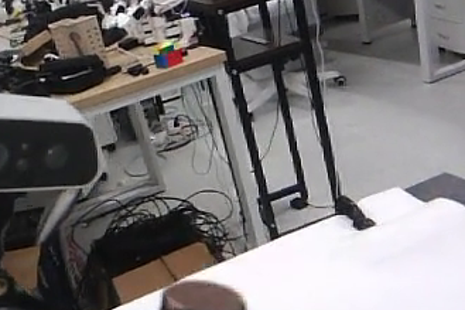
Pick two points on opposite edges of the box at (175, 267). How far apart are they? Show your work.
True size ≈ 28.9 cm
Edges: (116, 293), (208, 253)
Size in the image = √((208 − 116)² + (293 − 253)²) = 100 px
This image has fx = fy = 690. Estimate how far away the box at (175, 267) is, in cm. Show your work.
Depth = focal length × true size ÷ size in the image = 690 × 28.9 ÷ 100 = 199.4 cm
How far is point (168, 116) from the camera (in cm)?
348.9
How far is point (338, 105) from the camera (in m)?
3.521
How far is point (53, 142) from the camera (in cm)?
20.7
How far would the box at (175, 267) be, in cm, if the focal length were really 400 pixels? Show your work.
Depth = focal length × true size ÷ size in the image = 400 × 28.9 ÷ 100 = 115.6 cm
